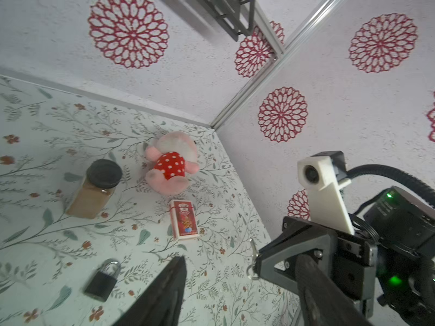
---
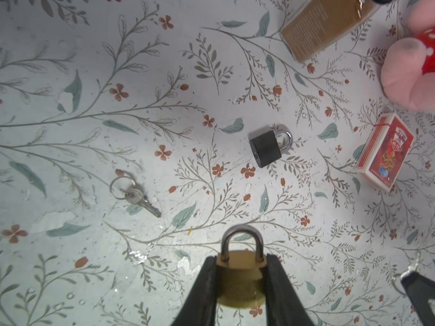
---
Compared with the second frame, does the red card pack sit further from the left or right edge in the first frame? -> Right
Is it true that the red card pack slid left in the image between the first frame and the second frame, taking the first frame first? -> No
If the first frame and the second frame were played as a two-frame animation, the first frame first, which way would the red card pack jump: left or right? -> Right
